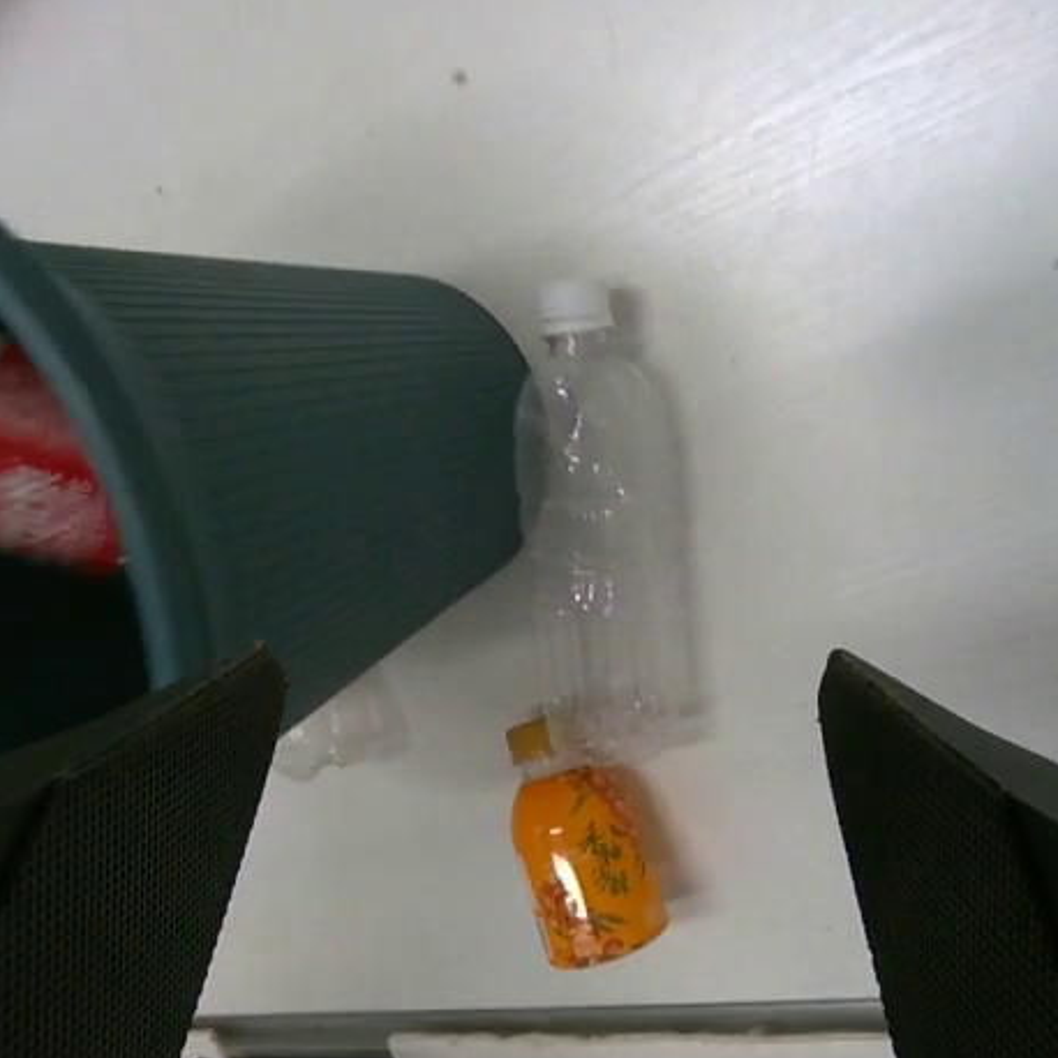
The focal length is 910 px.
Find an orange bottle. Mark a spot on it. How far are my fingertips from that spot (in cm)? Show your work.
Where the fingertips would meet: at (549, 662), depth ~ 14.9 cm
Orange bottle: at (594, 883), depth ~ 41.8 cm
Forward = object depth - fingertip depth = 41.8 - 14.9 = 26.9 cm
Right of the fingertips ~ 1.0 cm
Down from the fingertips ~ 13.3 cm
Distance = sqrt(forward**2 + right**2 + down**2) = sqrt(26.9**2 + 1.0**2 + 13.3**2) = 30.0 cm
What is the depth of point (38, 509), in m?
0.27
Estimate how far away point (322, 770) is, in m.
0.58
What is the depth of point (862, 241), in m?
0.35
